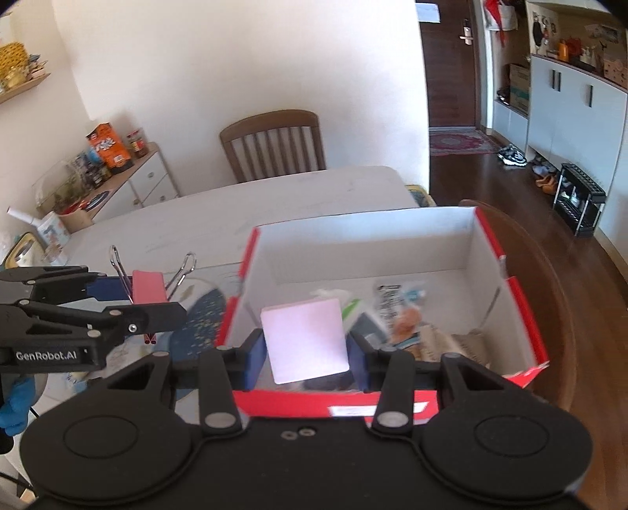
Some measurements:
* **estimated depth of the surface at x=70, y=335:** 9.4cm
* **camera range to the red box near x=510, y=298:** 22.0cm
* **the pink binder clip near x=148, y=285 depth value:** 17.7cm
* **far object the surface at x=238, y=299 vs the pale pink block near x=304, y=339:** the surface at x=238, y=299
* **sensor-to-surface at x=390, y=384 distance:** 7.6cm
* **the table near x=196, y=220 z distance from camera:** 63.0cm
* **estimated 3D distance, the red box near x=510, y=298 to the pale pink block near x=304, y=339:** 20.4cm
